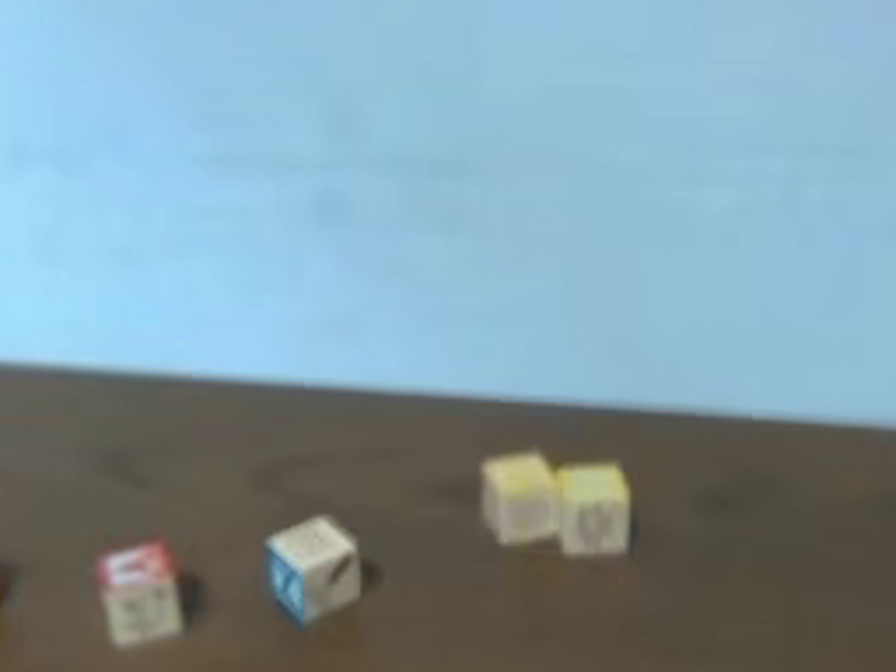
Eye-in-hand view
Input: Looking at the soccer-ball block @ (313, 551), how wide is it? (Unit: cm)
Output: Approximately 4.1 cm.
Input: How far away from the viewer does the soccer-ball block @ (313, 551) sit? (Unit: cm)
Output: Around 49.2 cm.
